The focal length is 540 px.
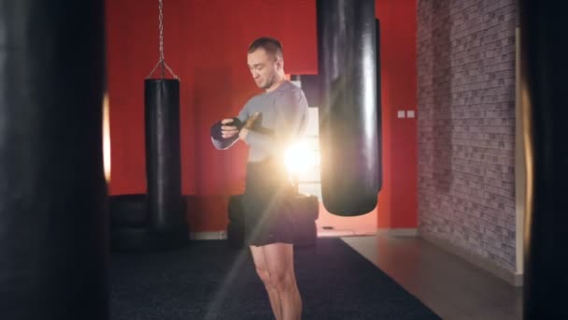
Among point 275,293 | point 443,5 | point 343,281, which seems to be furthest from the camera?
point 443,5

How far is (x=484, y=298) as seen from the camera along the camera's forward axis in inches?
149

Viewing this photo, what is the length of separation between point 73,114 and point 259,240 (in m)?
1.42

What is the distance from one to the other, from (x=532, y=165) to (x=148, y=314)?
2.79 m

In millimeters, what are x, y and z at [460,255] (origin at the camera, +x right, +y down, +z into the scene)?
(1654, 899, 5086)

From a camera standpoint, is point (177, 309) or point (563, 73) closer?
point (563, 73)

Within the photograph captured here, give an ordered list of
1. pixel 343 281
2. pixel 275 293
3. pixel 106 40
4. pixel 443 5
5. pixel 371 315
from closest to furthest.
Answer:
pixel 106 40
pixel 275 293
pixel 371 315
pixel 343 281
pixel 443 5

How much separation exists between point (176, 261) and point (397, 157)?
2750mm

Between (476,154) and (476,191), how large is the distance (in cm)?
32

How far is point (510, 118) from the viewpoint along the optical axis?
163 inches

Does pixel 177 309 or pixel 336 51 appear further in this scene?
pixel 177 309

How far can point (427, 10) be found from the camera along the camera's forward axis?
228 inches

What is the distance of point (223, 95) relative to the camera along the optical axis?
604cm

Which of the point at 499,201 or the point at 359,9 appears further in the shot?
the point at 499,201

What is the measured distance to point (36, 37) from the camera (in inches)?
38.3

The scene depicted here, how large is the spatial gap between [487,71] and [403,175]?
1.95 metres

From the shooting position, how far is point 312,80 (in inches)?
305

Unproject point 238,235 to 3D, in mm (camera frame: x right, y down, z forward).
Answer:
(-466, 774, 5574)

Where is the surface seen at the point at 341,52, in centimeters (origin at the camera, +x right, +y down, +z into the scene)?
(20, -37, 188)

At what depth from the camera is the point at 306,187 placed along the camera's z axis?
905 centimetres

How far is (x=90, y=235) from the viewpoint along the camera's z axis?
1.06 m

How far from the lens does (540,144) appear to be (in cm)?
125

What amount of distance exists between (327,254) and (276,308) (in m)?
2.70
